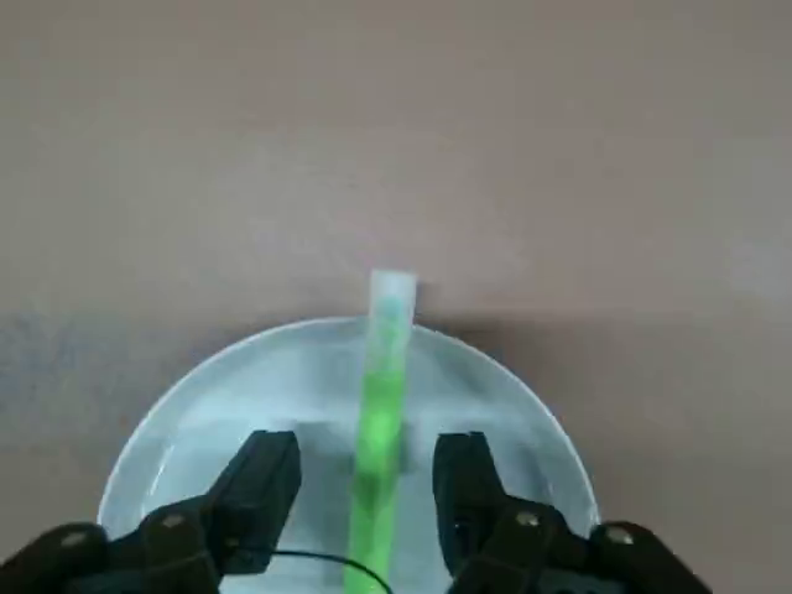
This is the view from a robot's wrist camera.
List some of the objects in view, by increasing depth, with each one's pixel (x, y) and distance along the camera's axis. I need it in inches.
- green plastic tube: [392, 295]; 6.9 in
- white plate: [303, 378]; 7.4 in

